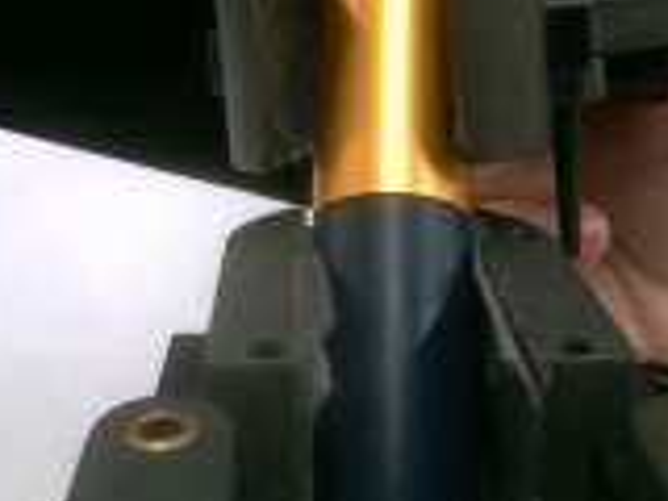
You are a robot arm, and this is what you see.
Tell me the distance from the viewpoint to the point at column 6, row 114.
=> Approximately 111.6 cm
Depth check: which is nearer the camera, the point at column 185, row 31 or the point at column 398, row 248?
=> The point at column 398, row 248
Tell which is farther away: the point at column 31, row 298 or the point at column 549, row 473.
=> The point at column 31, row 298
